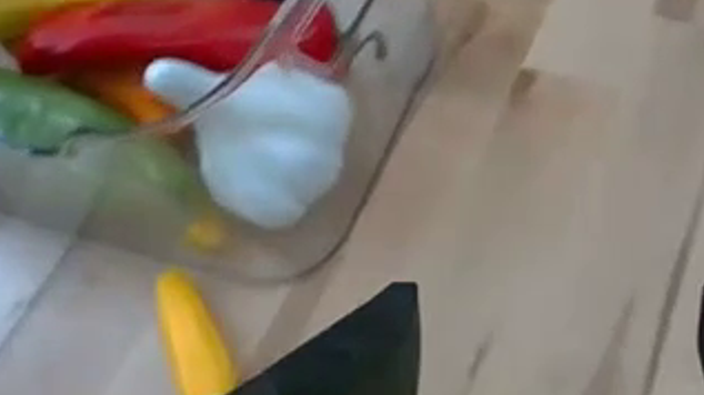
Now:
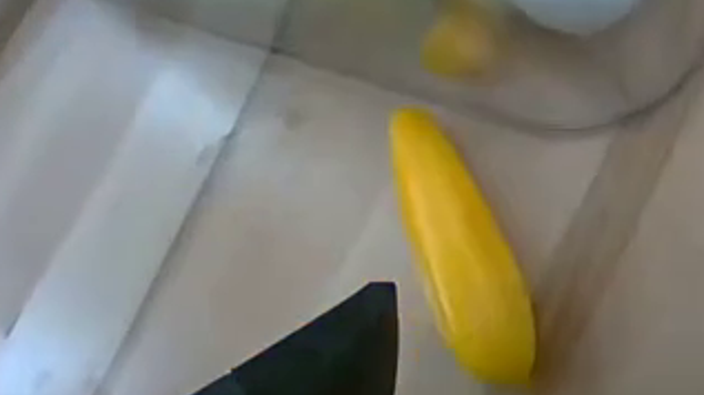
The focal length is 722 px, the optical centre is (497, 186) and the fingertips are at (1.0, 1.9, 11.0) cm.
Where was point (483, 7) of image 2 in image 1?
[219, 215]
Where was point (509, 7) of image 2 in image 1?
[236, 216]
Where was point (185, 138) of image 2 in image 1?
[3, 293]
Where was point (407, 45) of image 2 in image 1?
[173, 234]
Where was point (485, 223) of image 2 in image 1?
[212, 335]
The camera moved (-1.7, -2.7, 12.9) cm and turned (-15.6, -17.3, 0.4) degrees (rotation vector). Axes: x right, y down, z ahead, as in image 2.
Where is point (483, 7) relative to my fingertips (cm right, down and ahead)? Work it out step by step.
Same point in image 1: (219, 215)
Lens distortion: small, but the parallax is too slight for a reliable depth
Depth ≈ 14.9 cm
Right of the camera = (x - centre x) × depth / focal length = (483 - 497) × 14.9 / 722 = -0.3 cm
Down from the camera = (y - centre y) × depth / focal length = (7 - 186) × 14.9 / 722 = -3.7 cm
From the fingertips = (right, down, depth) - fingertips = (-0.3, -3.7, 14.9) - (1.0, 1.9, 11.0) = (-1.3, -5.6, 3.9) cm
Between the fingers? no
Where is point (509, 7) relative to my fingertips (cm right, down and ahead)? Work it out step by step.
Same point in image 1: (236, 216)
Lens distortion: too large to triangulate
Depth ≈ 14.5 cm
Right of the camera = (x - centre x) × depth / focal length = (509 - 497) × 14.5 / 722 = 0.2 cm
Down from the camera = (y - centre y) × depth / focal length = (7 - 186) × 14.5 / 722 = -3.6 cm
From the fingertips = (right, down, depth) - fingertips = (0.2, -3.6, 14.5) - (1.0, 1.9, 11.0) = (-0.8, -5.5, 3.5) cm
Between the fingers? no
